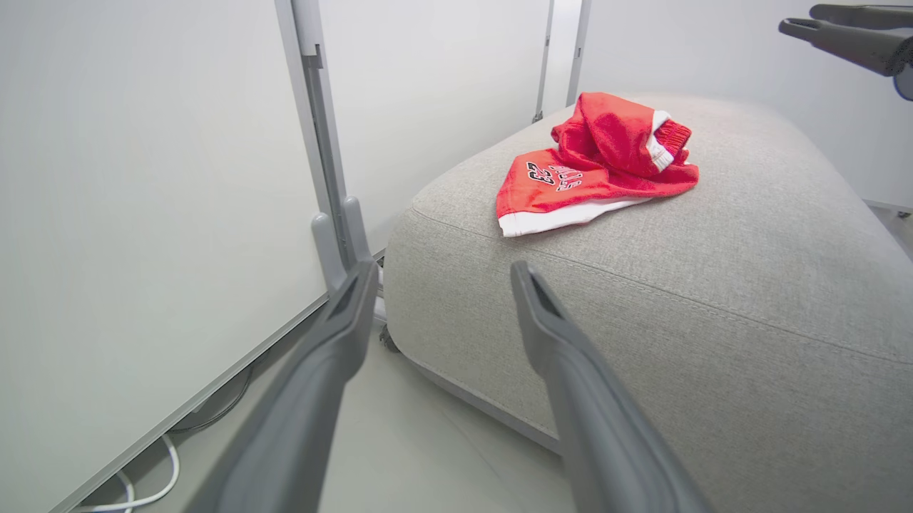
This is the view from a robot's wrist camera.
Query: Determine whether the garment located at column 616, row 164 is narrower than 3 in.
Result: No.
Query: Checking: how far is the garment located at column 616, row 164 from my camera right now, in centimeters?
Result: 37.2
